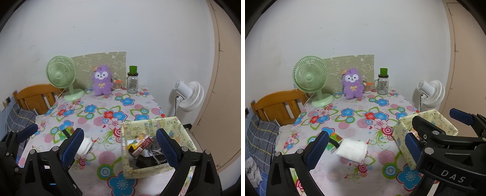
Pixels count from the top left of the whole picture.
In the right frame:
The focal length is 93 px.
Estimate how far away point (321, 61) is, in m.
0.403
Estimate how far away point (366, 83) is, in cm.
64.7
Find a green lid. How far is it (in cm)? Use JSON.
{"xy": [383, 72], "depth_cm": 58.3}
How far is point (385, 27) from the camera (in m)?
0.520
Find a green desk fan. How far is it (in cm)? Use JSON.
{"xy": [311, 80], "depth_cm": 41.2}
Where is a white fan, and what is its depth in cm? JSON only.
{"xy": [431, 93], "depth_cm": 68.9}
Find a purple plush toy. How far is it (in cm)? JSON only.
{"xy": [352, 84], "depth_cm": 59.3}
